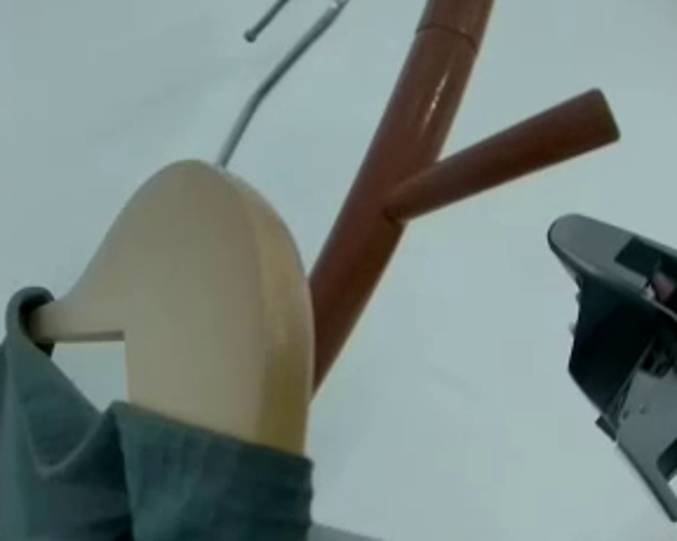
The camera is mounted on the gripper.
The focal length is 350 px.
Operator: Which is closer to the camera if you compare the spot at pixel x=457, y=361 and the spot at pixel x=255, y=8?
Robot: the spot at pixel x=255, y=8
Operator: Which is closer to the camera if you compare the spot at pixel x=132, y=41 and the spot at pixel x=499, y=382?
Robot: the spot at pixel x=132, y=41
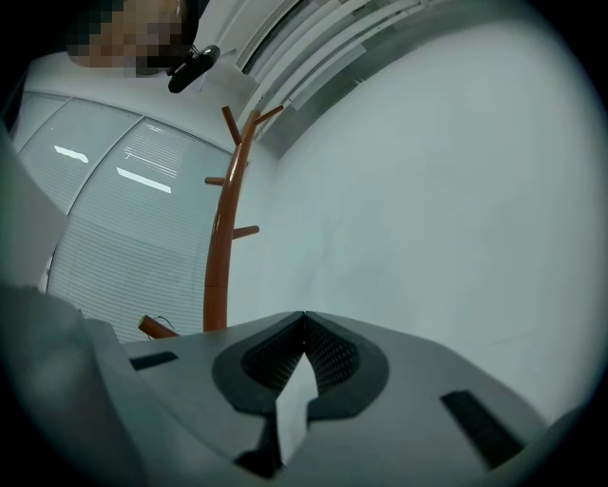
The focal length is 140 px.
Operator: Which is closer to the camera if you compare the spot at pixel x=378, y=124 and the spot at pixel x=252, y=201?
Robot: the spot at pixel x=378, y=124
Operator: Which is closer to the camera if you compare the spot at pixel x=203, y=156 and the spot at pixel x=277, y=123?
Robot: the spot at pixel x=203, y=156
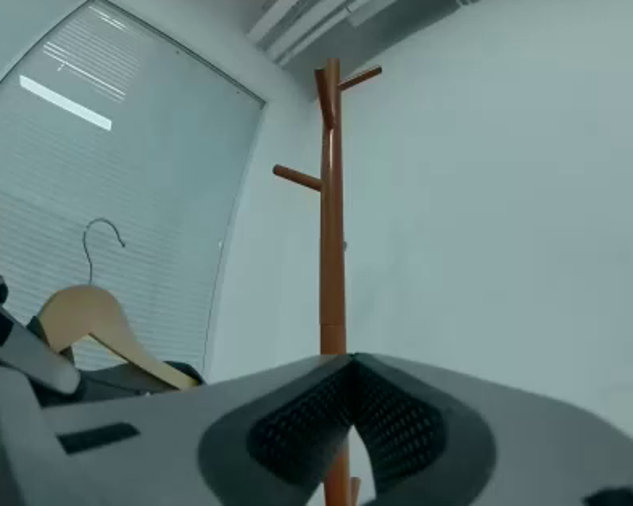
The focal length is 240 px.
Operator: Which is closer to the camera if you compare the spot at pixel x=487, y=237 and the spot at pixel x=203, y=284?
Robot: the spot at pixel x=487, y=237
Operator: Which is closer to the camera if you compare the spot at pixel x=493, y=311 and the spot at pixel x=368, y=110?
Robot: the spot at pixel x=493, y=311
